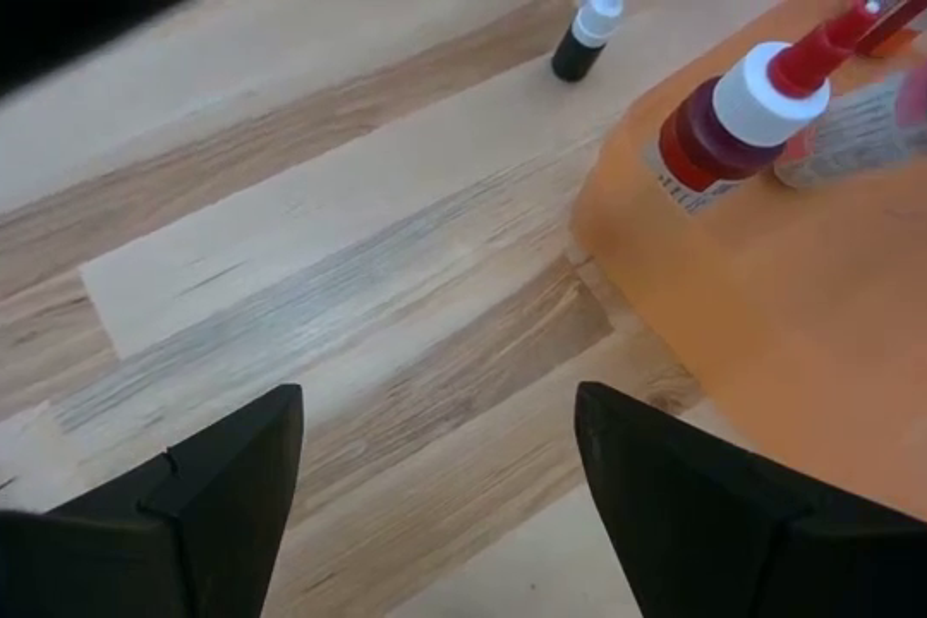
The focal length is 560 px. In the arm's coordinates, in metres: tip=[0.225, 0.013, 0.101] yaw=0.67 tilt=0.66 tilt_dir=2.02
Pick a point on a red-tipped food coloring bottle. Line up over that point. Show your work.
Red-tipped food coloring bottle: pixel (730, 126)
Where the gripper would land: (371, 447)
Gap right in the picture ≈ 0.098 m
Gap up in the picture ≈ 0.092 m
Picture right, in the arm's axes = (cos(yaw), sin(yaw)) = (cos(0.67), sin(0.67)) = (0.784, 0.621)
Picture up, in the arm's axes = (-sin(yaw), cos(yaw)) = (-0.621, 0.784)
Move = gap right × picture right + gap up × picture up = 0.098 × (0.784, 0.621) + 0.092 × (-0.621, 0.784) = (0.020, 0.133) m
Target = tip + move = (0.225, 0.013) + (0.020, 0.133) = (0.245, 0.146) m
Distance to move = √(0.020² + 0.133²) = 0.134 m
Lined up already (within 0.02 m)? 0.134 ≥ 0.02, so no
